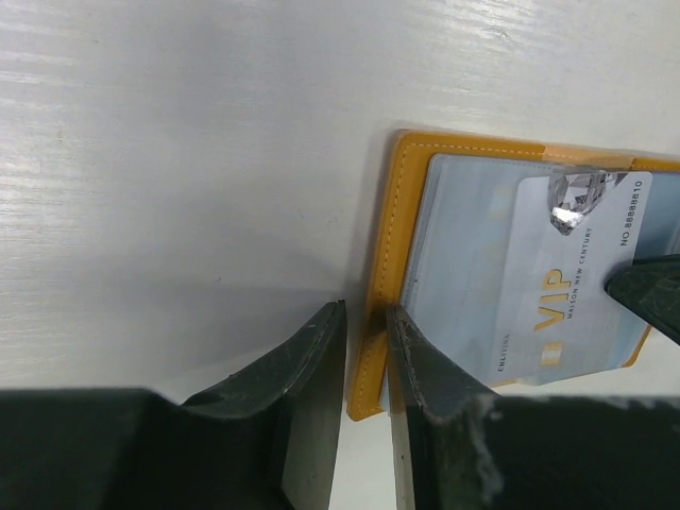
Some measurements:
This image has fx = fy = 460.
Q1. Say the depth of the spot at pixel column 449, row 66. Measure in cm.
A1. 12.8 centimeters.

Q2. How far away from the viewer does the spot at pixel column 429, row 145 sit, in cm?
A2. 13.4 centimeters.

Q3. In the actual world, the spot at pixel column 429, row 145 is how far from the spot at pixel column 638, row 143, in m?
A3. 0.093 meters.

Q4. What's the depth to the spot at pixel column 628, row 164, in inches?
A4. 6.6 inches.

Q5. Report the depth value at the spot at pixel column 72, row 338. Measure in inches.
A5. 5.0 inches.

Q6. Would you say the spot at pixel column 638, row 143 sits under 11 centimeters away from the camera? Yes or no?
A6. No.

